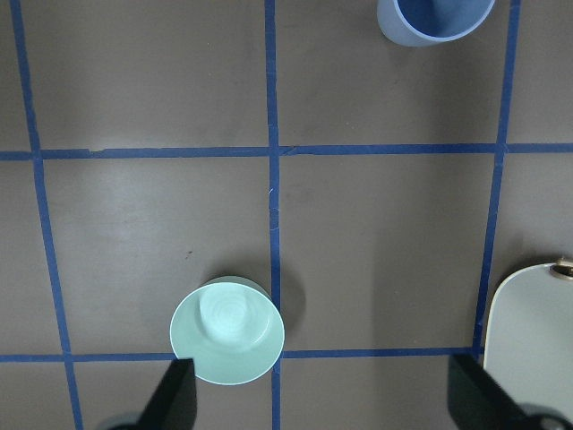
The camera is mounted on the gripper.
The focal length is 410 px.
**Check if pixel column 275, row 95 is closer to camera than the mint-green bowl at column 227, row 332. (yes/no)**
yes

